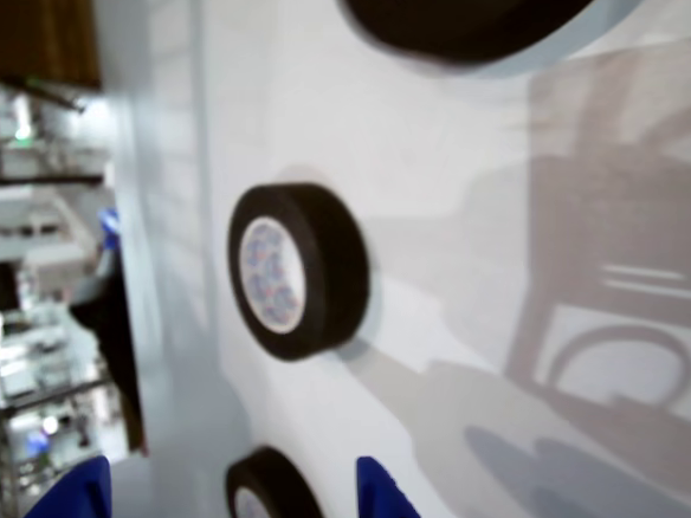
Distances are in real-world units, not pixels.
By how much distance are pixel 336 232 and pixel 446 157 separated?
1.58 inches

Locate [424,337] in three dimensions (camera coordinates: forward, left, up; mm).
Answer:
(113, -21, -22)

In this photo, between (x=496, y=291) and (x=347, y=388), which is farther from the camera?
(x=347, y=388)

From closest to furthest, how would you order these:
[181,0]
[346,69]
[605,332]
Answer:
[605,332]
[346,69]
[181,0]

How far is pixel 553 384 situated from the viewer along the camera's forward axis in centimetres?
8.8

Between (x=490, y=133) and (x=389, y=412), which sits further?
(x=389, y=412)

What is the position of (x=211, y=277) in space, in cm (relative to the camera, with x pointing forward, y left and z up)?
(22.2, 7.3, -1.0)

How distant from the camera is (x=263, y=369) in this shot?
201mm

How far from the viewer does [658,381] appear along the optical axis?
73mm

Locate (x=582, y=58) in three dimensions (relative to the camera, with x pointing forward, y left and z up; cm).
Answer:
(6.9, -4.0, 3.4)

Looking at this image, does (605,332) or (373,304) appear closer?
(605,332)

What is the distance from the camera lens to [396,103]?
0.100 metres

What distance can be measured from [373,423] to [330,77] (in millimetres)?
111

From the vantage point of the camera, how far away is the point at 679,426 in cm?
7.2

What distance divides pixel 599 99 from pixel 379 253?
2.51 inches

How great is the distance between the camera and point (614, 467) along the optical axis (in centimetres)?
8.2

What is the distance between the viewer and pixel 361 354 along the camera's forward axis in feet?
0.448

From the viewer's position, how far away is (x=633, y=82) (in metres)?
0.065

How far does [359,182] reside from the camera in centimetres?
11.6

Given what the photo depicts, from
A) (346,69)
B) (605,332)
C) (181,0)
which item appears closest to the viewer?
(605,332)

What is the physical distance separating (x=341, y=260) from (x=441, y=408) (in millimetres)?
50

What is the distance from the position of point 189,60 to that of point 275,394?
0.158 m
